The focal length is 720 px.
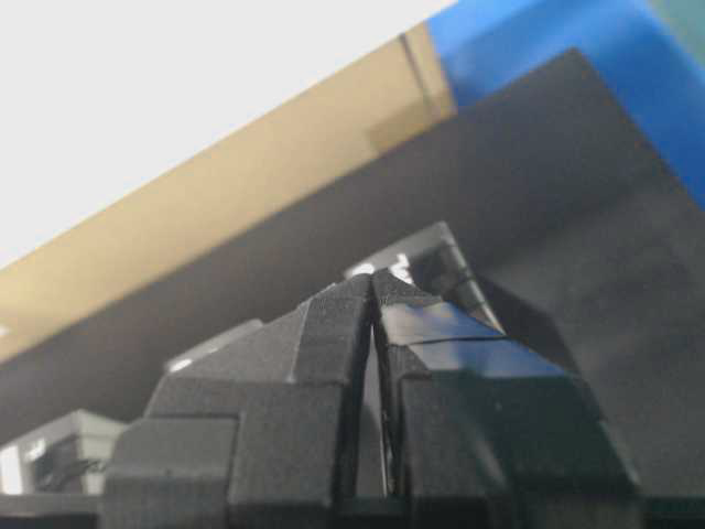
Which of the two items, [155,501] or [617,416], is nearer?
[155,501]

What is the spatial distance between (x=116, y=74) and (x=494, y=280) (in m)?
0.211

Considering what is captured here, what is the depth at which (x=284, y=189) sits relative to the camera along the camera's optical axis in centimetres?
41.5

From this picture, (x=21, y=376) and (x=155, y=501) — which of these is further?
(x=21, y=376)

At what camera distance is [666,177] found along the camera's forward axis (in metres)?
0.364

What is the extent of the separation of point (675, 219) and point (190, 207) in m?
0.258

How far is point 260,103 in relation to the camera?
0.343 metres

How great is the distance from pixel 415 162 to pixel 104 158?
171mm

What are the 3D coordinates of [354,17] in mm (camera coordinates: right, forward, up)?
(3, 313, 113)

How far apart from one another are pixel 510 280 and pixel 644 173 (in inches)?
3.49

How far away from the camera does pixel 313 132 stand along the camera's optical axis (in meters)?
0.382

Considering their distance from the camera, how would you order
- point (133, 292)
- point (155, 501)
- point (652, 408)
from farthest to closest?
point (133, 292) → point (652, 408) → point (155, 501)

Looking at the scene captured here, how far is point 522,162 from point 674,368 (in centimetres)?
13.3

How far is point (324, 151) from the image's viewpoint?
15.70 inches

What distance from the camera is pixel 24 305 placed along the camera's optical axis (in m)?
0.448

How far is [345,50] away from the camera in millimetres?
319

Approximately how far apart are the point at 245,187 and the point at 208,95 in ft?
0.250

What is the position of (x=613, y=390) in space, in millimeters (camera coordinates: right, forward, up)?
(124, 336, -54)

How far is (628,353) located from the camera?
0.339 meters

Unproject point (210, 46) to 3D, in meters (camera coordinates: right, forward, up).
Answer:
(-0.063, 0.327, 0.104)

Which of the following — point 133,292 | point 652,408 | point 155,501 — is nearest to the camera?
point 155,501

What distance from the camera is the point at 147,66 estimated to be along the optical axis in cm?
33.4

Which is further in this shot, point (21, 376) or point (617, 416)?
point (21, 376)
